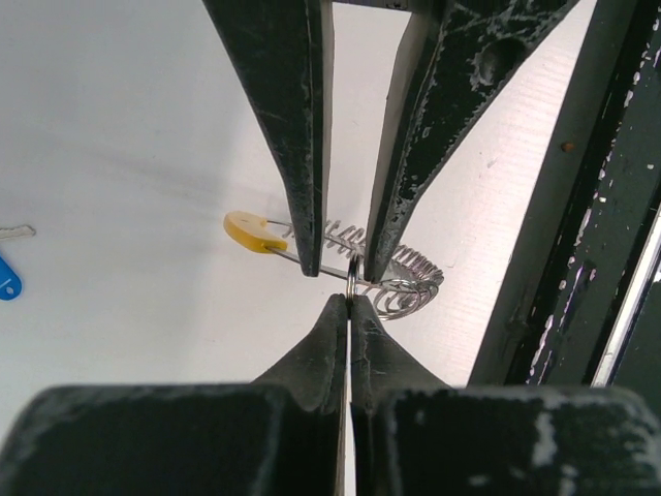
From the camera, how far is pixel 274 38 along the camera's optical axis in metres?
0.08

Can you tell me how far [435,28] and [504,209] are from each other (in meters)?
0.25

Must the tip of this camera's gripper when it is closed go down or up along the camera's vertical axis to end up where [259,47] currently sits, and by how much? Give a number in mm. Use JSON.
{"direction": "up", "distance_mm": 53}

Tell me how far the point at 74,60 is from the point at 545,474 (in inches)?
14.00

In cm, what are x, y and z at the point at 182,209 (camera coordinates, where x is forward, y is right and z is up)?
(31.3, -10.2, 2.7)

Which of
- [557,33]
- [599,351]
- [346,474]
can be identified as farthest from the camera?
[599,351]

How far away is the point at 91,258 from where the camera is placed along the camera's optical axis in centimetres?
32.1

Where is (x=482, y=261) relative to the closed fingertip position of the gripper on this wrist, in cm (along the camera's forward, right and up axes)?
(16.0, 10.1, 0.9)

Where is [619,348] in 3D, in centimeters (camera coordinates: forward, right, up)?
(31.0, 21.0, -7.3)

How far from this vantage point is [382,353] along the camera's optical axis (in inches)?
3.61

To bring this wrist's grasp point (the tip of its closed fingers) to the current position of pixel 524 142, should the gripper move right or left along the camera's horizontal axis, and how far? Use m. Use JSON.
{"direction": "right", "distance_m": 0.125}

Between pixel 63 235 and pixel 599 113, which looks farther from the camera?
pixel 63 235

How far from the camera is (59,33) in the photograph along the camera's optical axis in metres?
0.30

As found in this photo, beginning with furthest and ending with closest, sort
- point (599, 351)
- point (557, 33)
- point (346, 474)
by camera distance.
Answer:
point (599, 351), point (557, 33), point (346, 474)

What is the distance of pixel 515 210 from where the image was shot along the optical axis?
0.991ft

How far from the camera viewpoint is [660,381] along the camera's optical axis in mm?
310

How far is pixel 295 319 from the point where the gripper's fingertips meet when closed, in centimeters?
17.8

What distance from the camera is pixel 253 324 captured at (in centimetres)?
32.3

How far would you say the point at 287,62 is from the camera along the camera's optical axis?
0.08 meters

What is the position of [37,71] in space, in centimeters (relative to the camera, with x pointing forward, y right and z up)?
(30.3, -19.3, 11.6)

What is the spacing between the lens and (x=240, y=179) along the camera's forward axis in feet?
1.01

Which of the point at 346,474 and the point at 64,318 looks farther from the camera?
the point at 64,318

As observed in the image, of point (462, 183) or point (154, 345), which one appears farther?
point (154, 345)

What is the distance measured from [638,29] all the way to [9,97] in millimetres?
422

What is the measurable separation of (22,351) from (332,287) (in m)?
0.23

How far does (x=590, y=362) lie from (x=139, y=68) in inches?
14.76

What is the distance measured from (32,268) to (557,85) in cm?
38.4
